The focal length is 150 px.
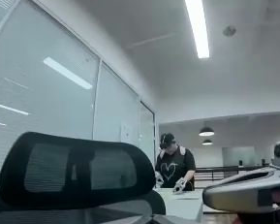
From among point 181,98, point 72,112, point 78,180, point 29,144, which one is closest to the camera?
point 29,144

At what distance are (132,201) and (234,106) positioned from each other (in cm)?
335.0

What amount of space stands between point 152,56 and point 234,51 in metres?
1.91

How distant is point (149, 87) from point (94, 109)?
2.04 metres

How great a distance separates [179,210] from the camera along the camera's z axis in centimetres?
84.2

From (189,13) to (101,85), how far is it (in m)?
1.39

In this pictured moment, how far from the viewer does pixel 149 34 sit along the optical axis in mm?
2779

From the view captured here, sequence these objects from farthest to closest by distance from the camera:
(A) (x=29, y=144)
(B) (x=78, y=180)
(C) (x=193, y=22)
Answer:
(C) (x=193, y=22)
(B) (x=78, y=180)
(A) (x=29, y=144)

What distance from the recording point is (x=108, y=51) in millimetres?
2041

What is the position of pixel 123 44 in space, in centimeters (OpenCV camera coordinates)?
(-28.8, -116.1, 252.2)

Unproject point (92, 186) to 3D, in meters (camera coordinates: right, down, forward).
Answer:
(-0.121, 0.179, 0.321)

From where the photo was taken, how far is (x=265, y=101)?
263.0cm

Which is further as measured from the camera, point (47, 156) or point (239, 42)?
point (239, 42)

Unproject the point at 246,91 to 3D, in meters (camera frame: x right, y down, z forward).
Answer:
(2.361, -0.556, 2.871)

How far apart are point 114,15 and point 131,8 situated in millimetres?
288

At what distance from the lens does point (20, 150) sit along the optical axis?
0.23 m

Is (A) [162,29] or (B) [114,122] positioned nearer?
(B) [114,122]

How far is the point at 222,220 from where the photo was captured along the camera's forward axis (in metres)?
1.88

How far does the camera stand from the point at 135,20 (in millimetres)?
2504

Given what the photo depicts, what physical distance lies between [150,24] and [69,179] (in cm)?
288.9

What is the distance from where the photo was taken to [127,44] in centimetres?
266.6

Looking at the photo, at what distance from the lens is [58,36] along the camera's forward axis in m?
1.26

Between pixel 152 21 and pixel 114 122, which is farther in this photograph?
pixel 152 21
